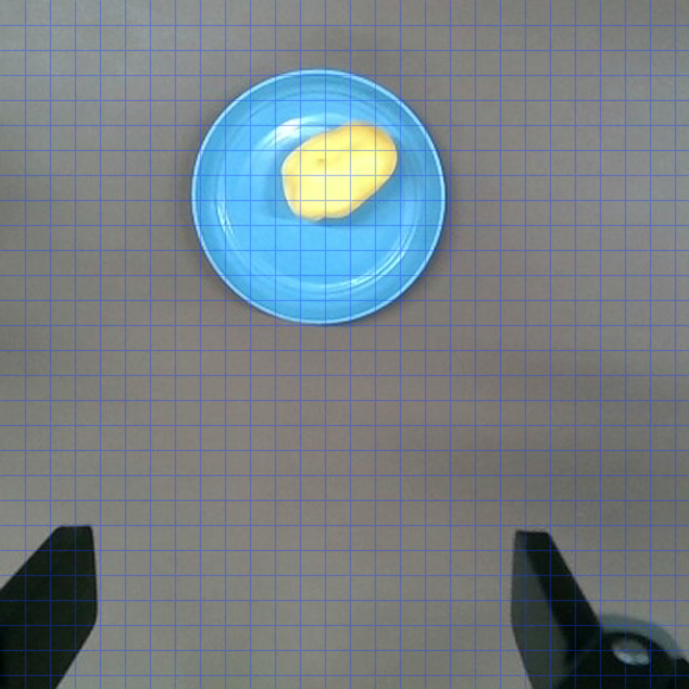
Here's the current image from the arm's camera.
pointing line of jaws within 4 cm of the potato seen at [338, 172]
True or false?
false
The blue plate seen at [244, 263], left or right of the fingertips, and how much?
7.7 cm to the left
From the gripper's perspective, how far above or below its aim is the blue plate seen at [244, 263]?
3.1 cm up
